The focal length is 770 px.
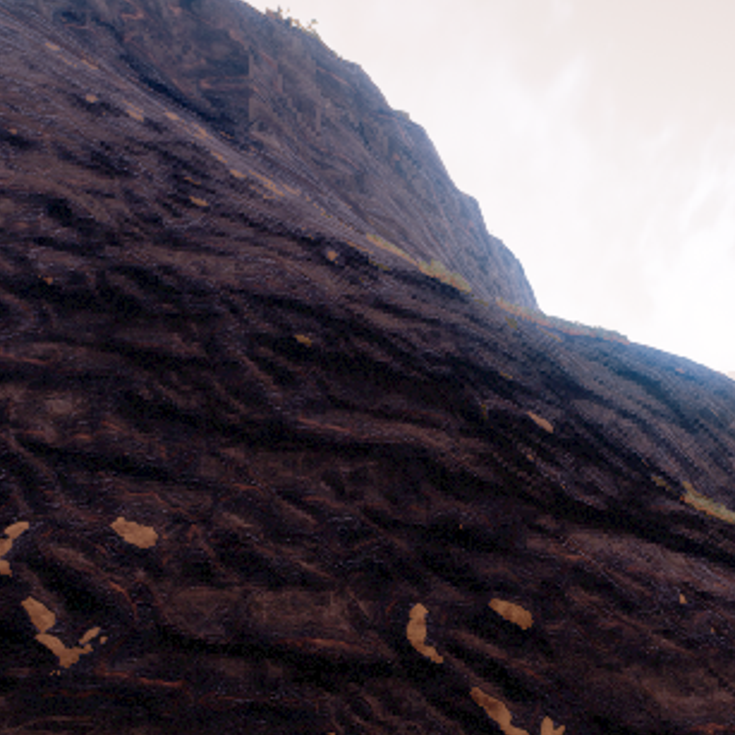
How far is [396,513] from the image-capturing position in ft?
22.9

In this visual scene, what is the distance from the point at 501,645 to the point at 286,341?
17.0 ft

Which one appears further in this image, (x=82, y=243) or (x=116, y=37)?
(x=116, y=37)

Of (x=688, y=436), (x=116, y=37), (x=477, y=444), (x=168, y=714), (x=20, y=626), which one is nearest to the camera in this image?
(x=168, y=714)

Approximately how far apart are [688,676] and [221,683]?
3.49 metres

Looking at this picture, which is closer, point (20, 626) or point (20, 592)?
point (20, 626)

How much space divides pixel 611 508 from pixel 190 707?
489 cm

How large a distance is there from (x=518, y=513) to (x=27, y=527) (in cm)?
407

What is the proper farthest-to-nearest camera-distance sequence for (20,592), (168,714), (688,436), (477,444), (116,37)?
(116,37), (688,436), (477,444), (20,592), (168,714)

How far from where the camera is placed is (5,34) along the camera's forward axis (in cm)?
1979

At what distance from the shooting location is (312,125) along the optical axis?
29728 millimetres

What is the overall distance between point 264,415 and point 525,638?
3.76 meters

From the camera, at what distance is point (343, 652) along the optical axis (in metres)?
5.20

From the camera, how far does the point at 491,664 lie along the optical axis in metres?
5.25

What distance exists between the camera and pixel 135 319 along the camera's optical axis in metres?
9.68

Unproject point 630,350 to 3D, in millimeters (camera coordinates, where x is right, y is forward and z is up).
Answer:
(4808, 13647, 305)

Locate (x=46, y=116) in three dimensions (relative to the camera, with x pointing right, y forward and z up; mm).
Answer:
(-5124, 15302, 3949)

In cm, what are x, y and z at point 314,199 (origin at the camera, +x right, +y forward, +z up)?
(-113, 2201, 414)

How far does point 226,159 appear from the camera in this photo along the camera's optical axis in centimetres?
1812

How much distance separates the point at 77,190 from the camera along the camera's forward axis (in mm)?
12891

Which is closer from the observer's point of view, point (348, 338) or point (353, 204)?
point (348, 338)

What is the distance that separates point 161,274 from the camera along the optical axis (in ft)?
35.5

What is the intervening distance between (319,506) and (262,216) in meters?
8.02
